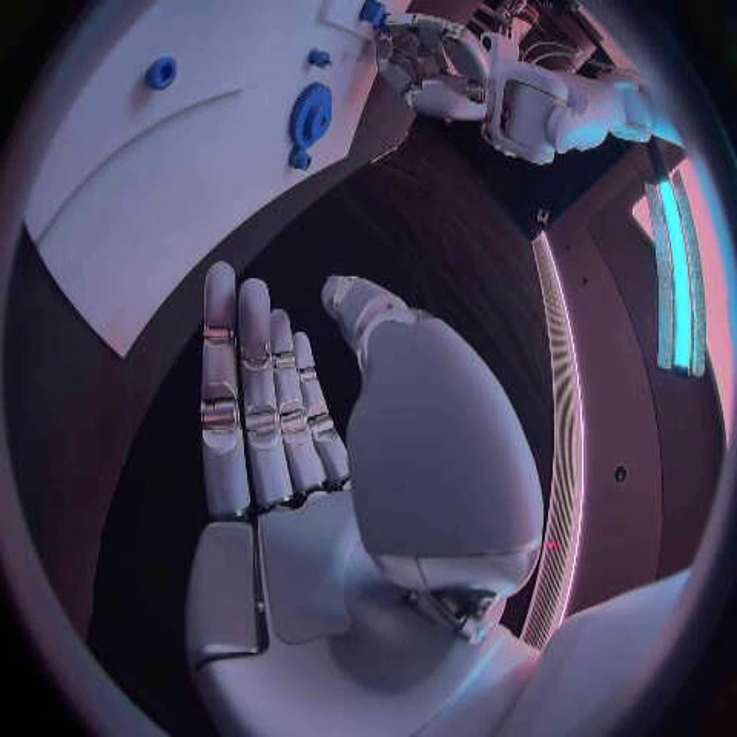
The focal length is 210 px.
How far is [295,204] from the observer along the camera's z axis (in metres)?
0.277

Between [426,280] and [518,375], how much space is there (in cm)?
85.0

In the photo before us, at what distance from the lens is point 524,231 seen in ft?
7.031

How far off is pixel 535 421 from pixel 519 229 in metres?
2.201

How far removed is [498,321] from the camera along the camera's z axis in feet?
3.979

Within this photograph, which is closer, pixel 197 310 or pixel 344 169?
pixel 197 310

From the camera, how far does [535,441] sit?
1124 mm

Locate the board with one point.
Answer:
(123, 185)

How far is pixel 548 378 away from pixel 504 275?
849mm

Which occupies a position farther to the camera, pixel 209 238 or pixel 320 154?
pixel 320 154

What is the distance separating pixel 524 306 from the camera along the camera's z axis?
4.843 ft

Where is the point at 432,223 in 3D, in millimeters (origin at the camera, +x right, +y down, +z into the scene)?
(459, -765, 1191)

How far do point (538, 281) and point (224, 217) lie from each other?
291.1 centimetres

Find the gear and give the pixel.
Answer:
(312, 115)

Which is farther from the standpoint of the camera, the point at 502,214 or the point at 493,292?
the point at 502,214

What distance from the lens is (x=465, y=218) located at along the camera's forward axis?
1415 mm

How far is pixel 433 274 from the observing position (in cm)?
106.1

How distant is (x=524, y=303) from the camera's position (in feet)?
4.897

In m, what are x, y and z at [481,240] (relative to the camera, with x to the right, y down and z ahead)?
(0.985, -0.851, 1.425)
